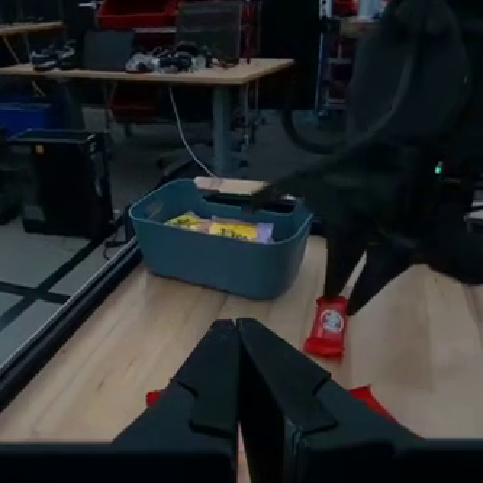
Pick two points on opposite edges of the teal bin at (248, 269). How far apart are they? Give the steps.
True size: about 19.6 cm
Edges: (132, 220), (302, 256)
Size in pixels = sqrt((302 - 132)^2 + (256 - 220)^2) = 174 px
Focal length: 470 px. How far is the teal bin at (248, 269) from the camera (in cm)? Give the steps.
Depth = focal length * true size / size in pixels = 470 * 19.6 / 174 = 52.9 cm
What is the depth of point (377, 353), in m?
0.440
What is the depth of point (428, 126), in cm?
27.1
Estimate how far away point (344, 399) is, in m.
0.067
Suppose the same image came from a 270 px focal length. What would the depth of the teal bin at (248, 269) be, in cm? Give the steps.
Depth = focal length * true size / size in pixels = 270 * 19.6 / 174 = 30.4 cm
